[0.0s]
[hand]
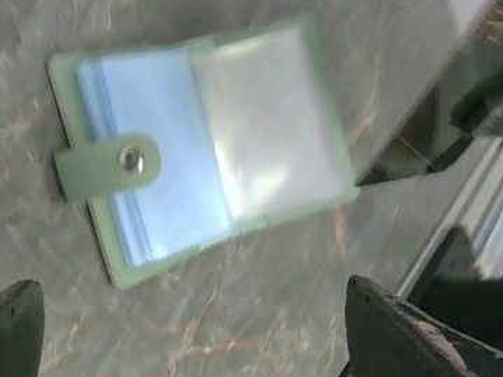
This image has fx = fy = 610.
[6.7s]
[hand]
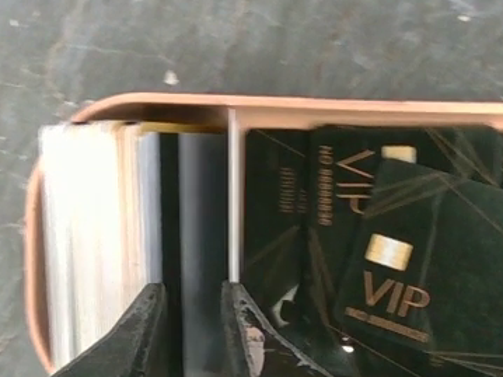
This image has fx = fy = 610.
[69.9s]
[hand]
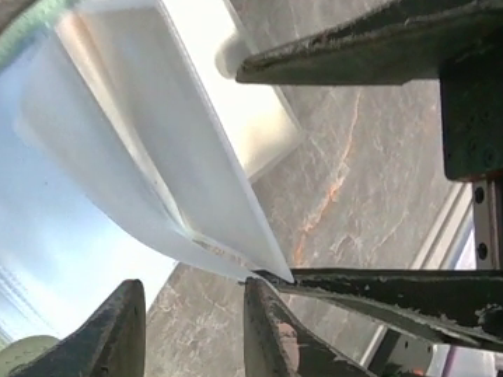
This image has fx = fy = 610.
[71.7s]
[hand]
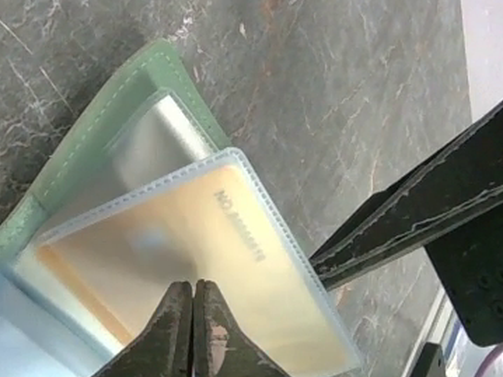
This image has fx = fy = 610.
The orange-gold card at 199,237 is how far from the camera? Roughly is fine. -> 14cm
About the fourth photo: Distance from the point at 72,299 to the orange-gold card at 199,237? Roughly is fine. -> 4cm
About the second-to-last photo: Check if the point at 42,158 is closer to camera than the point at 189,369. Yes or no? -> Yes
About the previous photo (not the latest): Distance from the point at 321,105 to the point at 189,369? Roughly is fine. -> 16cm
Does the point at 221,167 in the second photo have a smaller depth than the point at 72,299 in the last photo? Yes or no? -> No
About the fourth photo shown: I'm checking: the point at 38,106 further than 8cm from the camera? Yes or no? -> Yes
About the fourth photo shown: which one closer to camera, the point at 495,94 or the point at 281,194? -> The point at 281,194
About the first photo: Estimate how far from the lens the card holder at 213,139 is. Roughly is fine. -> 31cm
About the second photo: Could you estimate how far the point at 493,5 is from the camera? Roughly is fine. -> 19cm
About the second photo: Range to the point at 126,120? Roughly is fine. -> 18cm
